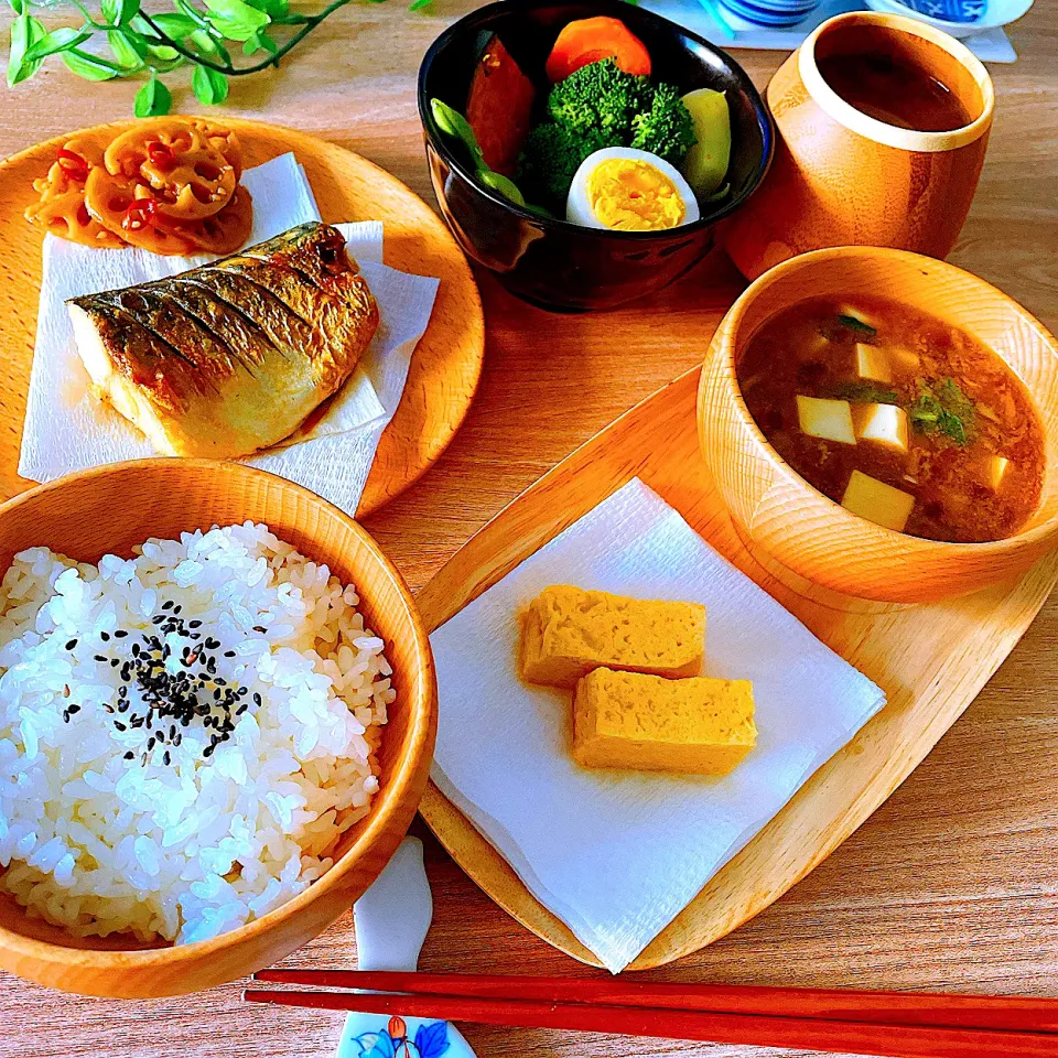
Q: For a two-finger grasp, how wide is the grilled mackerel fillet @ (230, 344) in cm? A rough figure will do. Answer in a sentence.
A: The span of the grilled mackerel fillet @ (230, 344) from edge to edge is 7cm.
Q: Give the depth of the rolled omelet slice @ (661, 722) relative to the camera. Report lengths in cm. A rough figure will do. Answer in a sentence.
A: The range from the camera to the rolled omelet slice @ (661, 722) is 53cm.
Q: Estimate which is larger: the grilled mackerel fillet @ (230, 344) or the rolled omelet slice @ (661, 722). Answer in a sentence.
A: Comparing the grilled mackerel fillet @ (230, 344) and the rolled omelet slice @ (661, 722), the one that measures more along its longest axis is the grilled mackerel fillet.
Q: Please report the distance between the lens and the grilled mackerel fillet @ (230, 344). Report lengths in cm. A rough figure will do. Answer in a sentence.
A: The distance between the lens and the grilled mackerel fillet @ (230, 344) is 61cm.
